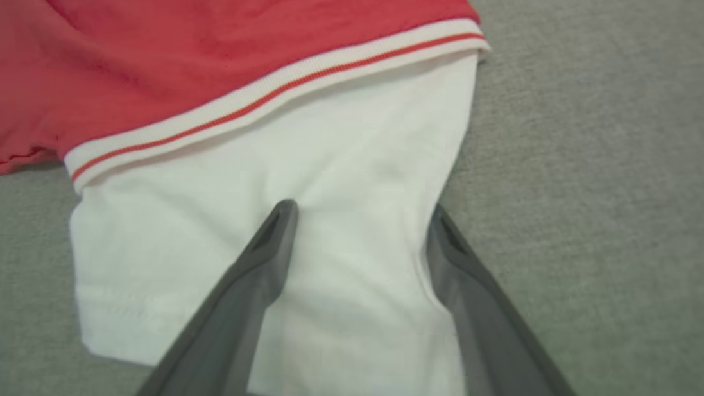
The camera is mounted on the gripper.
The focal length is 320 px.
How far away does the spot at (41,79) sit from the point where this was shot?
Answer: 17.1 cm
i need the depth for the spot at (160,33)
Answer: 17.1 cm
camera to the spot at (221,324) distance pls
Answer: 6.6 cm
Which is nearer to us in this shot, the spot at (165,0) or the spot at (266,39)?
Answer: the spot at (266,39)
Let me check the distance from the spot at (221,324) to the spot at (130,110).
Answer: 14.1 cm
